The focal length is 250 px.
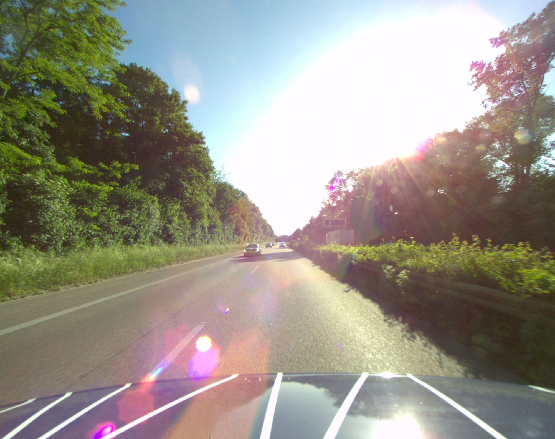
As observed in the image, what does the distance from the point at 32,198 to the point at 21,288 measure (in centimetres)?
708

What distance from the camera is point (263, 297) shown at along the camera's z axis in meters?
7.44

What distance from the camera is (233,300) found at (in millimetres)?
7179

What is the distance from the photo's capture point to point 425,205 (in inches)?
1490

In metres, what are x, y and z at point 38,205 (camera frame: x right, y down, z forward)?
(-12.08, -0.64, 13.06)

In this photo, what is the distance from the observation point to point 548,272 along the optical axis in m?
4.14

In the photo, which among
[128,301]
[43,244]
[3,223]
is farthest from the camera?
[43,244]

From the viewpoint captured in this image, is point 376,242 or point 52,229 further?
point 376,242

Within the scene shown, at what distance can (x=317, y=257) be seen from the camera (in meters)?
19.3

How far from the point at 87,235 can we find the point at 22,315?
1158 cm

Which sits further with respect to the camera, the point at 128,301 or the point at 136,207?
the point at 136,207

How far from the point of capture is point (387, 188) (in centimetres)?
6231

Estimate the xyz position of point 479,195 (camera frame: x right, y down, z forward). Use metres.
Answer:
(20.10, -2.25, 25.21)

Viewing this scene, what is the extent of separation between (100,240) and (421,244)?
3431cm

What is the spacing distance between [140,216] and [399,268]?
21.2 m

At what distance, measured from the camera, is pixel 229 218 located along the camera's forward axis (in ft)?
196

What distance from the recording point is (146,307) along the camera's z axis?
22.1 feet

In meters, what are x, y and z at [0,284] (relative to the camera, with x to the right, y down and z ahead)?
(-8.41, 1.99, 7.62)

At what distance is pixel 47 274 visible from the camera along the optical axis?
9.30 m

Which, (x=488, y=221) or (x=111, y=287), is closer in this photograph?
(x=111, y=287)

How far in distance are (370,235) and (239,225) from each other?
32.8 meters

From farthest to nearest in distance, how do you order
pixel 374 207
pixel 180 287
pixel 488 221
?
pixel 374 207 > pixel 488 221 > pixel 180 287

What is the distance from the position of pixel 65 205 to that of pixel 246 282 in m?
12.5
